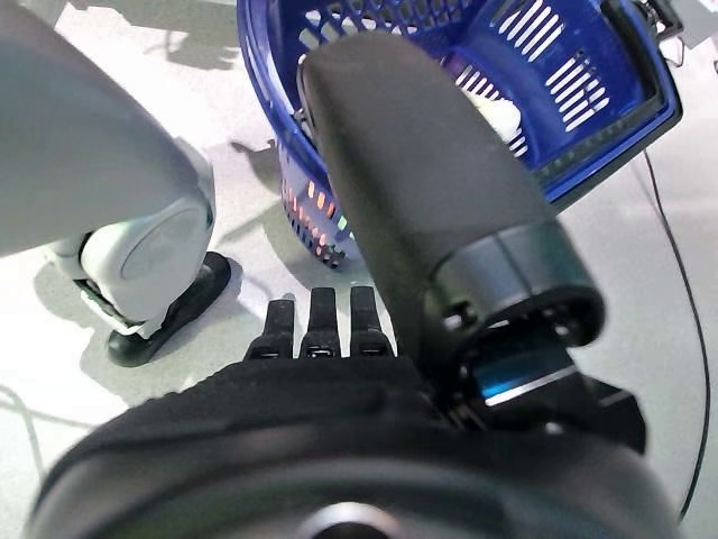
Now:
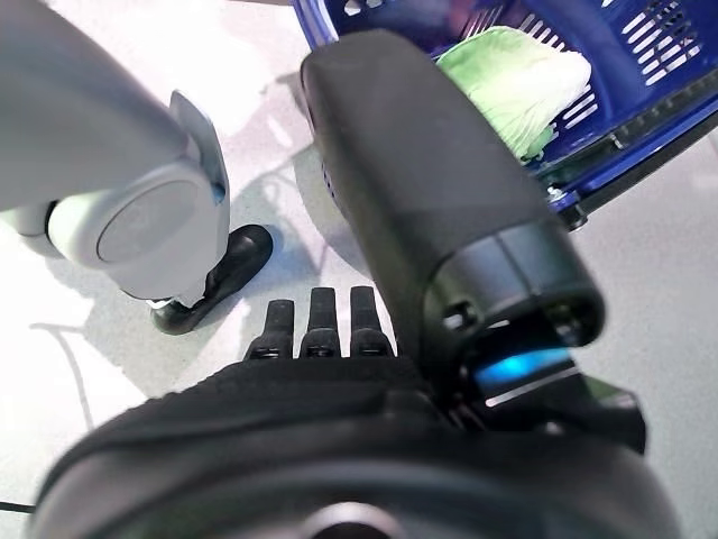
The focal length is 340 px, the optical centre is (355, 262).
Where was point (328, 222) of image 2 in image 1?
[288, 250]
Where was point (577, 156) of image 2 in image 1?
hidden
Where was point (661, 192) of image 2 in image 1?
[592, 220]
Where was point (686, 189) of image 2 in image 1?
[614, 216]
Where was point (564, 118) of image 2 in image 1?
hidden
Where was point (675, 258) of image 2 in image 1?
[608, 280]
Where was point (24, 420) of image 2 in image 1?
out of view
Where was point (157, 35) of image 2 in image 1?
[118, 70]
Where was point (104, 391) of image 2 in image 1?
[54, 427]
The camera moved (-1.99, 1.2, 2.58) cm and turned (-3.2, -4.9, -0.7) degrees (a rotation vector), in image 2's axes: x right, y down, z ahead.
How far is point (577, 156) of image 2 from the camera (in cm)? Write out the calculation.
Same point in image 1: hidden, so can't triangulate
Estimated depth ≈ 26.2 cm
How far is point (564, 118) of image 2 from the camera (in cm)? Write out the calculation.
Same point in image 1: hidden, so can't triangulate
Estimated depth ≈ 52.0 cm
